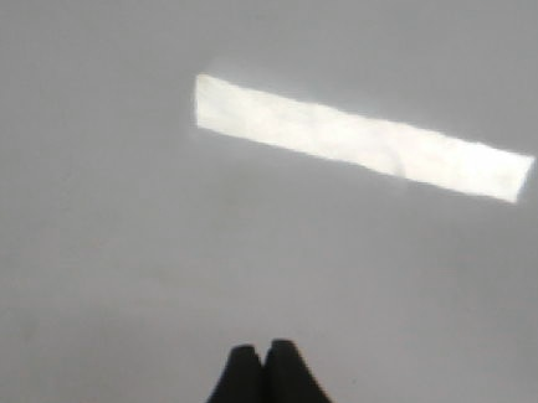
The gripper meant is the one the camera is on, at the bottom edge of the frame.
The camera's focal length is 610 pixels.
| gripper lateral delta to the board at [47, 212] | left 7.2 cm |
